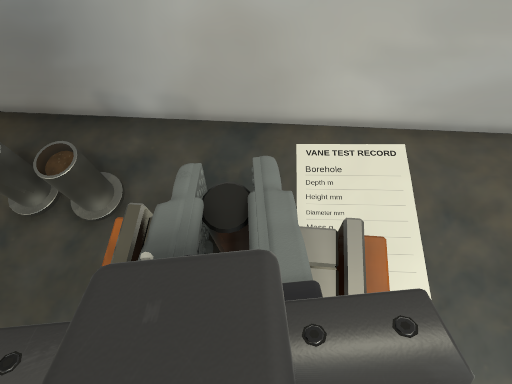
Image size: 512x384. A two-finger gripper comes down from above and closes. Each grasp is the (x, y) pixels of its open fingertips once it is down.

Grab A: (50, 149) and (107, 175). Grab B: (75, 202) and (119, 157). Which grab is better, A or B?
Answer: A

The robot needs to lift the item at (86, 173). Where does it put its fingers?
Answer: [[49, 196], [96, 154]]

